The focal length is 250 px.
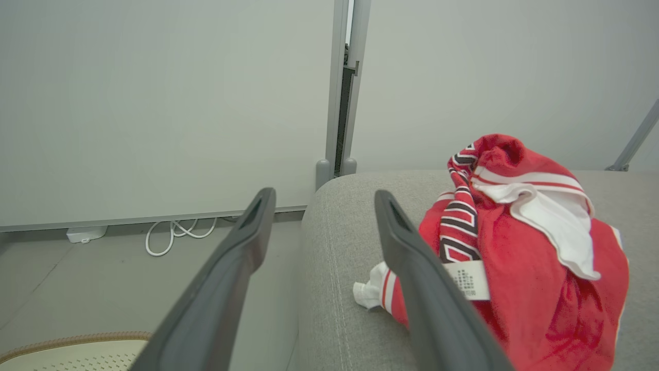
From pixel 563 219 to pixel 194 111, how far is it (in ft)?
2.190

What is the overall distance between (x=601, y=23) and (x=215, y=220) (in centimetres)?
123.8

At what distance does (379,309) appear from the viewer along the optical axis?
9.38 inches

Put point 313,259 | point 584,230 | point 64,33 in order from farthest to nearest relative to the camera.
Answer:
point 64,33 → point 313,259 → point 584,230

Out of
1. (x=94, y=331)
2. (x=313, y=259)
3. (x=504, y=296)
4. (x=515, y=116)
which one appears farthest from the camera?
(x=515, y=116)

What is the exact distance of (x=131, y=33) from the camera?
1.575 feet

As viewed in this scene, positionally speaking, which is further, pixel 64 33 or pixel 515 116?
pixel 515 116

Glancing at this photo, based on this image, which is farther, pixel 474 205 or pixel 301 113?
pixel 301 113

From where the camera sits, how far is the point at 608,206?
1.230ft

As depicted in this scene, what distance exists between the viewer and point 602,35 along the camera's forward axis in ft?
2.053

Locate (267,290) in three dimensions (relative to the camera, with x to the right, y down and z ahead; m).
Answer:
(-0.155, 0.275, 0.642)

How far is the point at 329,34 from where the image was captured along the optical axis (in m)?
0.553

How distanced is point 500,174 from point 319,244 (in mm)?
228

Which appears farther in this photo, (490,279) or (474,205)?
(474,205)

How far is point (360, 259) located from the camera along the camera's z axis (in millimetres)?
291

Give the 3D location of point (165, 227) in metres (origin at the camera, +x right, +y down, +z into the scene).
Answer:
(-0.523, 0.142, 0.795)

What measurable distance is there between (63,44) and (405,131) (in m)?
0.803

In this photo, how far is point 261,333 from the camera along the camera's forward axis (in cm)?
55.1

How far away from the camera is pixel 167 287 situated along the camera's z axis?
0.625m

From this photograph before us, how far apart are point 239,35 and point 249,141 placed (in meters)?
0.242

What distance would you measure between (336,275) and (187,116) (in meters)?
0.529

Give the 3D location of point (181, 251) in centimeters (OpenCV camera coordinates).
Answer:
(-42.8, 20.0, 72.3)

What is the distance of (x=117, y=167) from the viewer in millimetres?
621
